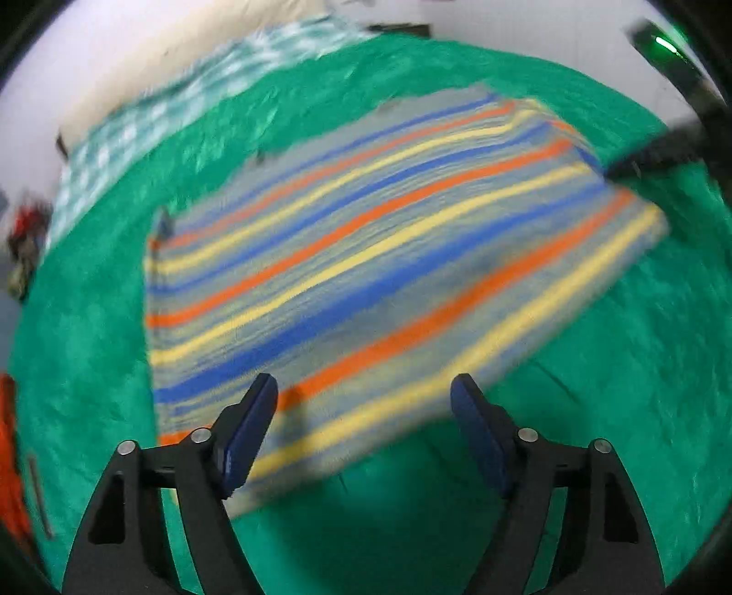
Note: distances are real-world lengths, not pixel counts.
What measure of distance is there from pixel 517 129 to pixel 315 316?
259mm

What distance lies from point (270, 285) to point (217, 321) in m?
0.045

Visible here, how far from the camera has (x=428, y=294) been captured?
0.486 feet

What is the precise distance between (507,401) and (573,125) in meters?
0.309

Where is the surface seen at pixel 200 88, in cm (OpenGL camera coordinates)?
(-65.6, 86.9, -74.1)

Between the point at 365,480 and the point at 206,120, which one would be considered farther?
the point at 206,120

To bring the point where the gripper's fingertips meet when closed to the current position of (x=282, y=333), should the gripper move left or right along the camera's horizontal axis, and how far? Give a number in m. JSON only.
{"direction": "left", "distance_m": 0.045}

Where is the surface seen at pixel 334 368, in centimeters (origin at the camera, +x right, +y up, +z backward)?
(-1.4, -3.3, -14.0)

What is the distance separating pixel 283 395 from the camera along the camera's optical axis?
0.138m

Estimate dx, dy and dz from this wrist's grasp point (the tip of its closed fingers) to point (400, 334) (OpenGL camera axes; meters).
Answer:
(0.019, 0.019, -0.011)

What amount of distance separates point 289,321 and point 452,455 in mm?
112

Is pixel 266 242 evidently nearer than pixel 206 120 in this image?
Yes

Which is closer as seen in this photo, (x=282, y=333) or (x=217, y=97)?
(x=282, y=333)

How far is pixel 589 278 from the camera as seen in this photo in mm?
130

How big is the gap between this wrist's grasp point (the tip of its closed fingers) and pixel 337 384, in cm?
1.4

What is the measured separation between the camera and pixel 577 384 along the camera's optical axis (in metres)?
0.106

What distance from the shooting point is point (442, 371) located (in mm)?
127

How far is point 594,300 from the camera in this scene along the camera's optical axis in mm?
123

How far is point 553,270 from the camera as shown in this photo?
0.454 ft

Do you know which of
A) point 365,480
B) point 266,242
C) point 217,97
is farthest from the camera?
point 217,97

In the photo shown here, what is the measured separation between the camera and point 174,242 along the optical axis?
0.236m

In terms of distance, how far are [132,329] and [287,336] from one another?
0.178 metres

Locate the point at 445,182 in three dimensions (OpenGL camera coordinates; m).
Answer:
(0.061, 0.089, -0.187)

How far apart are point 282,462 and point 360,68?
0.606 metres

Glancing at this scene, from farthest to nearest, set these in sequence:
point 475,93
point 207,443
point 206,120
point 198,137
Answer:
1. point 206,120
2. point 198,137
3. point 475,93
4. point 207,443

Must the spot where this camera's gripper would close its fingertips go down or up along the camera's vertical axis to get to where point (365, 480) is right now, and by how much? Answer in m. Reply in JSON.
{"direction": "down", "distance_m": 0.044}

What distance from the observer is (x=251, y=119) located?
0.384 m
